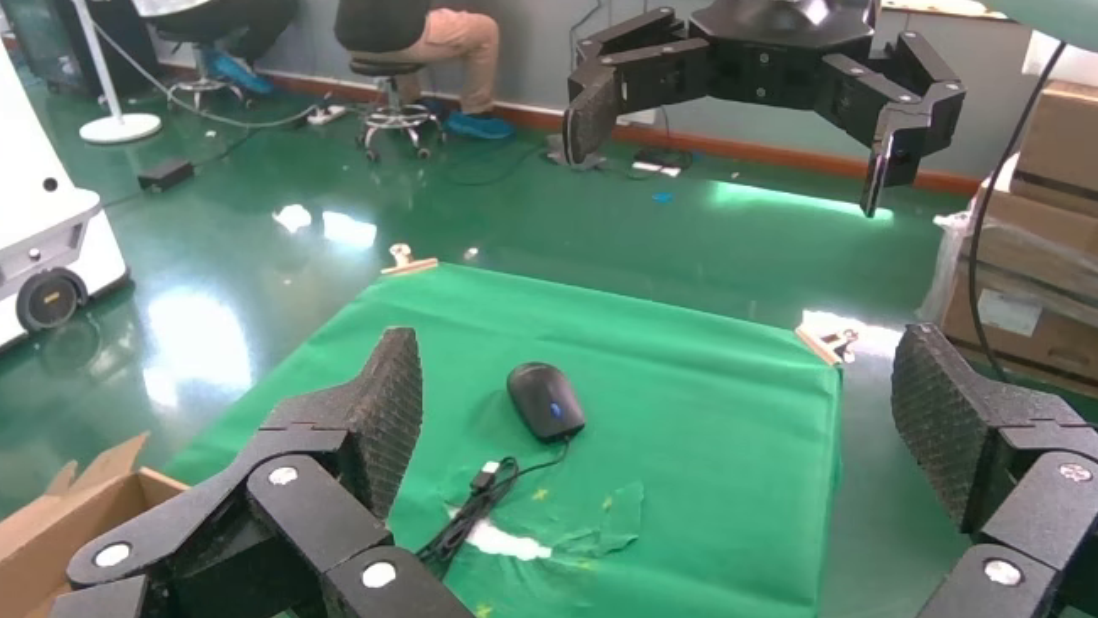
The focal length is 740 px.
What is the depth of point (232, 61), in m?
3.790
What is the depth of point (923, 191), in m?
3.010
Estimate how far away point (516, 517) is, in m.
0.635
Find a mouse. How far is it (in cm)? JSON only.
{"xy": [544, 397], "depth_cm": 73.3}
